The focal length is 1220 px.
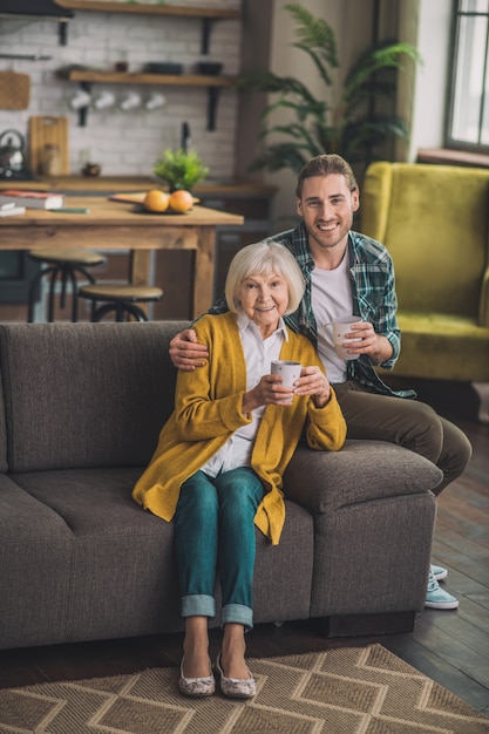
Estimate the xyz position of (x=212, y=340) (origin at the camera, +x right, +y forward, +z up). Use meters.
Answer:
(-0.08, 3.10, 0.07)

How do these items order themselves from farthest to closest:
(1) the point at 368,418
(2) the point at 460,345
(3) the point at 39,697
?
(2) the point at 460,345 → (1) the point at 368,418 → (3) the point at 39,697

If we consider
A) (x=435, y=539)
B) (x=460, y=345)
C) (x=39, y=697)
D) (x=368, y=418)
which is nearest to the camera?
(x=39, y=697)

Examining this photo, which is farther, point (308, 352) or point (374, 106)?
point (374, 106)

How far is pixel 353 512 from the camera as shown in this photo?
3.08m

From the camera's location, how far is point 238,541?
9.35 feet

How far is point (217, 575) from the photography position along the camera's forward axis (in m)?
2.92

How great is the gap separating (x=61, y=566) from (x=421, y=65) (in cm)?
433

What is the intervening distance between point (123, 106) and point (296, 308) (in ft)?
14.4

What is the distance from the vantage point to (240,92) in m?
7.54

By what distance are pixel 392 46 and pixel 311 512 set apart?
13.0 ft

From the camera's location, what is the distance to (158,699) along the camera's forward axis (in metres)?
2.74

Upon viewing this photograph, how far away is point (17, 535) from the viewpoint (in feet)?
9.11

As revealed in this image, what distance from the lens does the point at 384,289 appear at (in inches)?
134

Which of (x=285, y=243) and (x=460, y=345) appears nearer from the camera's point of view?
(x=285, y=243)

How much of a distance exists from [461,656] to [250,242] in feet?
14.4

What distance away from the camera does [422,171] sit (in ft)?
19.1

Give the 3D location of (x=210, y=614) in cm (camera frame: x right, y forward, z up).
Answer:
(-8, 280, -57)

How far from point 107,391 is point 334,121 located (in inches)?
144

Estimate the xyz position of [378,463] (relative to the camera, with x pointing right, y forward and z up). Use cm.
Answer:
(34, 312, -25)

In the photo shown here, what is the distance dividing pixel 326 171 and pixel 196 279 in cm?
215

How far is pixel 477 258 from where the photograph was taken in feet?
18.9

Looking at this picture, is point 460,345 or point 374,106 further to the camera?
point 374,106
